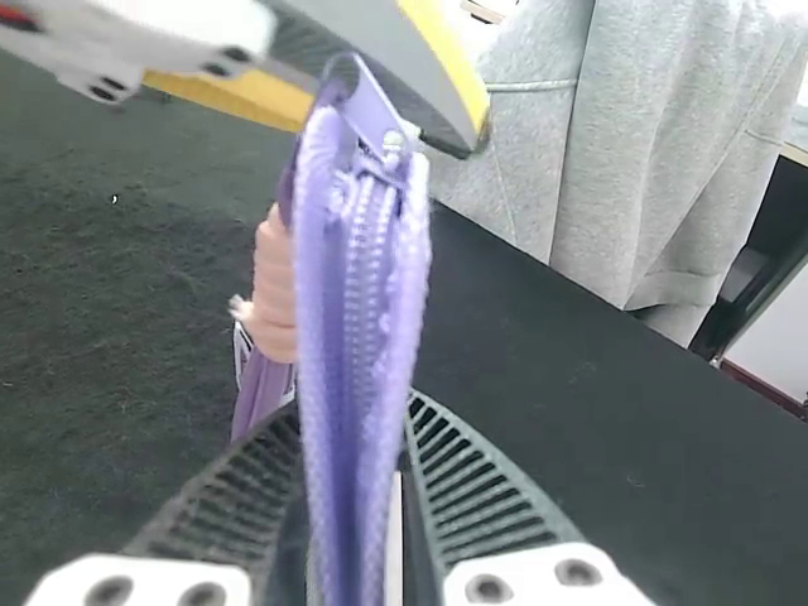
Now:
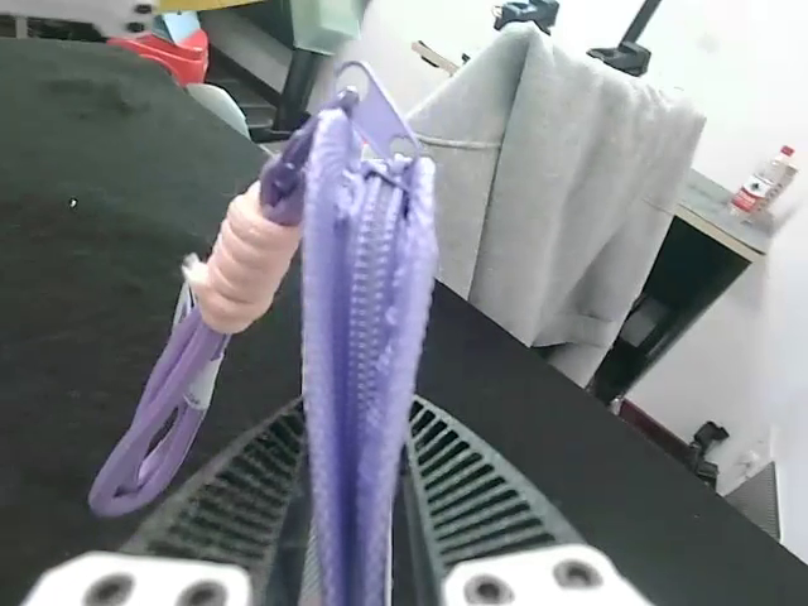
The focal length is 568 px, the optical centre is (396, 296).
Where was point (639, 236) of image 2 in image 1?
[744, 175]
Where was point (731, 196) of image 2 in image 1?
out of view
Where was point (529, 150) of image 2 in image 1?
[611, 84]
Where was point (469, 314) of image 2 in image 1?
[552, 280]
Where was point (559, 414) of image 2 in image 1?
[672, 390]
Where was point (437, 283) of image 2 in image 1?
[512, 250]
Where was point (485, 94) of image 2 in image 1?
[553, 23]
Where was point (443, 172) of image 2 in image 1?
[512, 121]
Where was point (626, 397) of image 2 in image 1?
[725, 356]
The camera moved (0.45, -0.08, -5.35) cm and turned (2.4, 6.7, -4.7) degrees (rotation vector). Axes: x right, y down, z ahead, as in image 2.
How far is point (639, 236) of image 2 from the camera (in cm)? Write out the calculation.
Same point in image 1: (744, 175)
Lens distortion: small
Corrected for the turn = (744, 175) rotated by (-2.4, -6.7, 4.7) degrees = (663, 231)
Disparity in x = 663 - 639 = 24 px
Pixels from centre = 663 - 396 = 267 px
Depth = (focal length × move right - pixels from centre × move ahead) / disparity = (568 × 0.45 - 267 × (-5.35)) / 24 = (255.6 - (-1428.45)) / 24 = 1684.05 / 24 = 70.2 cm
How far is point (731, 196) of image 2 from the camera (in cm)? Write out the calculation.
Same point in image 1: out of view, so can't triangulate
Estimated depth ≈ 146.7 cm
